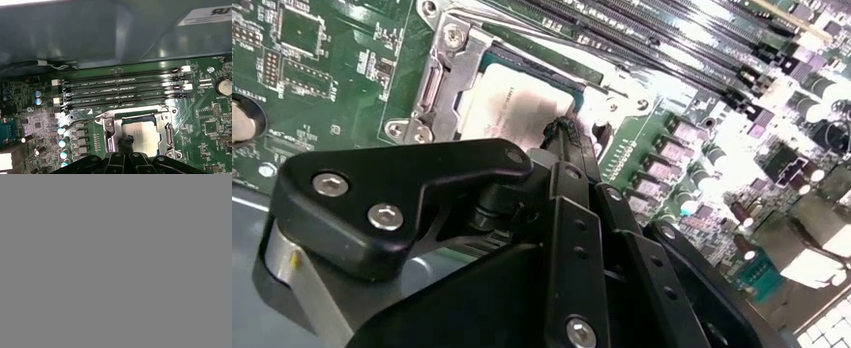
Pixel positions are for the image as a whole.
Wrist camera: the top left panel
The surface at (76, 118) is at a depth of 0.18m.
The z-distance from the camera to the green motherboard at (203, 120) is 0.18m.
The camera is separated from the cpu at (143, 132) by 0.17m.
